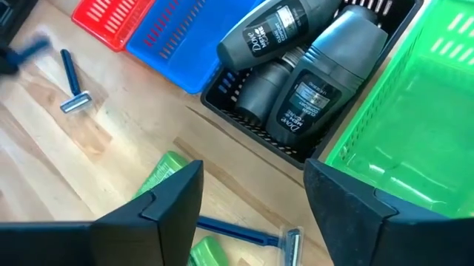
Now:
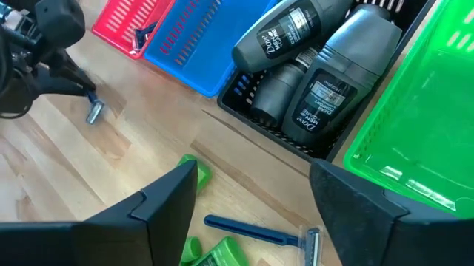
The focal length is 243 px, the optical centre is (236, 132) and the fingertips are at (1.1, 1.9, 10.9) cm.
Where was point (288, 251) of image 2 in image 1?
[268, 251]
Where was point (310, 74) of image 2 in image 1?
[296, 74]
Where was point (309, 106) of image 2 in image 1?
[294, 107]
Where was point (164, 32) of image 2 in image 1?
[149, 23]
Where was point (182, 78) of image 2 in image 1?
[166, 73]
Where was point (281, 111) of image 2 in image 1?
[266, 111]
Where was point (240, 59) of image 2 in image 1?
[225, 56]
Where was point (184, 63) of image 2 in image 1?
[168, 56]
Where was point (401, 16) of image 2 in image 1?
[387, 20]
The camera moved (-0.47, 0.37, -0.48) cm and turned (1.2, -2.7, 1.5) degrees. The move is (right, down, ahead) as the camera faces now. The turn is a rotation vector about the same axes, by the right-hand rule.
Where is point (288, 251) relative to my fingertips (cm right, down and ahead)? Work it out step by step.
Match in image 1: (268, 251)
Lens distortion: small
Without the rotation = (268, 251) rotated by (-1.2, 2.7, -1.5) degrees = (283, 257)
Disparity in y = 257 − 251 = 6 px, too small to triangulate
Depth ≈ 22.3 cm
Right of the camera = (x − centre x) × depth ÷ focal length = (288 − 236) × 22.3 ÷ 243 = 4.8 cm
Down from the camera = (y − centre y) × depth ÷ focal length = (251 − 132) × 22.3 ÷ 243 = 10.9 cm
From the fingertips = (right, down, depth) − fingertips = (4.8, 10.9, 22.3) − (1.1, 1.9, 10.9) = (3.7, 9.0, 11.4) cm
If I closed now, would that point be between the fingertips? no
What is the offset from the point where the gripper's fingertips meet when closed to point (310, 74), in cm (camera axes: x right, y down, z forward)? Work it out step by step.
Match in image 1: (296, 74)
Lens distortion: small
Without the rotation = (296, 74) rotated by (-1.2, 2.7, -1.5) degrees = (306, 77)
Disparity in x = 306 − 310 = -4 px, too small to triangulate
Depth ≈ 17.9 cm
Right of the camera = (x − centre x) × depth ÷ focal length = (310 − 236) × 17.9 ÷ 243 = 5.5 cm
Down from the camera = (y − centre y) × depth ÷ focal length = (74 − 132) × 17.9 ÷ 243 = -4.3 cm
From the fingertips = (right, down, depth) − fingertips = (5.5, -4.3, 17.9) − (1.1, 1.9, 10.9) = (4.4, -6.2, 7.0) cm
If I closed now, would that point be between the fingertips? no
